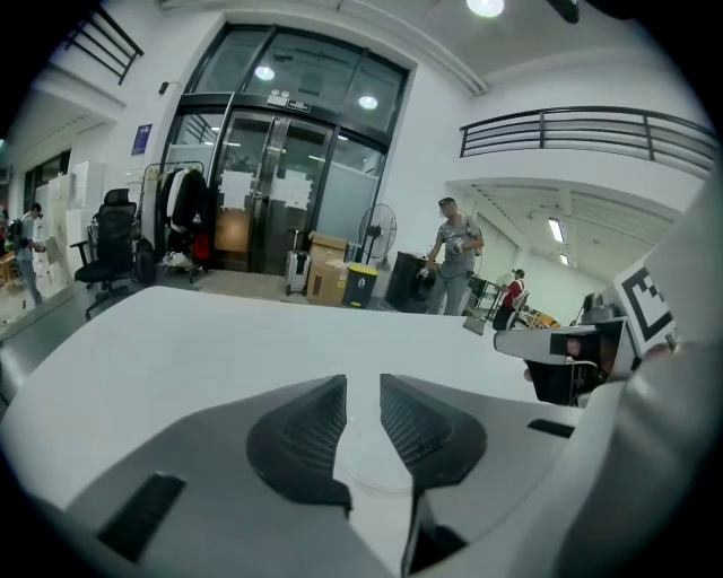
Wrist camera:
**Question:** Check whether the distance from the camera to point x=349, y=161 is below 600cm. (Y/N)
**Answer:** Y

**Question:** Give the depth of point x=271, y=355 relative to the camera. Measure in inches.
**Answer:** 10.2in

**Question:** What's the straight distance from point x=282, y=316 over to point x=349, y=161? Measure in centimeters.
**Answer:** 292.1cm

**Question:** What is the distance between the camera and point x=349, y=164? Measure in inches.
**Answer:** 93.0in

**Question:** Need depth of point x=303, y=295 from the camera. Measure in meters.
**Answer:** 2.190m

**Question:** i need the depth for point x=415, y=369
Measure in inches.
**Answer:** 12.1in

